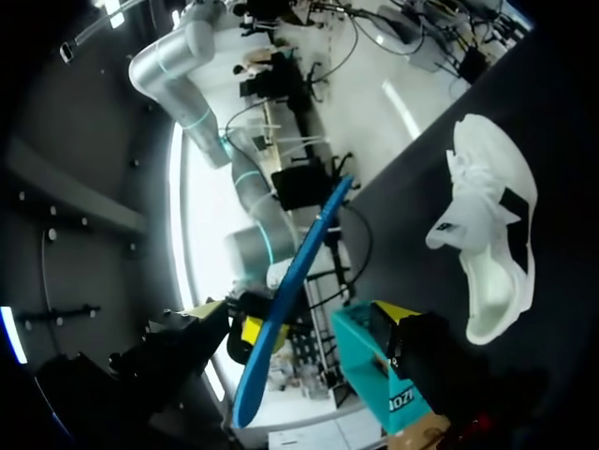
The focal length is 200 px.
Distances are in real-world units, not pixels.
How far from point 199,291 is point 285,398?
251.8cm

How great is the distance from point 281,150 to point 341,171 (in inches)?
47.28

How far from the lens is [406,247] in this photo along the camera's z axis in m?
0.430

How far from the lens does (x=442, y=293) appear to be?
32.0 cm

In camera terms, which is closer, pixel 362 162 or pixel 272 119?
pixel 362 162

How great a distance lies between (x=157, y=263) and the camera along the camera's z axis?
2.476 m

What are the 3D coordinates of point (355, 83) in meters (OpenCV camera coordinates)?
(0.539, -1.466, 1.523)

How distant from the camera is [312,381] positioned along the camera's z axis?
261.8cm

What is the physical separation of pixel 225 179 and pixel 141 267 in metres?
2.065

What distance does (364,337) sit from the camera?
0.406 metres

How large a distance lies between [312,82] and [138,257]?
3.754m

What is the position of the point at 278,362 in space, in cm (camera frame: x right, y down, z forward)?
(-37.8, 217.9, 274.7)

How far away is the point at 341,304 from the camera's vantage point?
3024 millimetres

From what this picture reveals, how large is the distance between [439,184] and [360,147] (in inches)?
70.06

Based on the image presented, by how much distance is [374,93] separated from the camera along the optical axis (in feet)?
4.305

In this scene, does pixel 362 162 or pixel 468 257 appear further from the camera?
pixel 362 162

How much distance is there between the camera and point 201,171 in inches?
121.33

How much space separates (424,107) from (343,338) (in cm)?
136.6

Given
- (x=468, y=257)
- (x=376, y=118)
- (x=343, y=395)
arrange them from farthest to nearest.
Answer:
(x=343, y=395), (x=376, y=118), (x=468, y=257)

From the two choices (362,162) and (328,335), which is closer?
(362,162)

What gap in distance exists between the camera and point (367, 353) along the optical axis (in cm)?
66.1

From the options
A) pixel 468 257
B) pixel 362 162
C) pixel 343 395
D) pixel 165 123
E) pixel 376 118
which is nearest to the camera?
pixel 468 257

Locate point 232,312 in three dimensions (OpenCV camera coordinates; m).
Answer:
(-0.093, 0.111, 0.241)
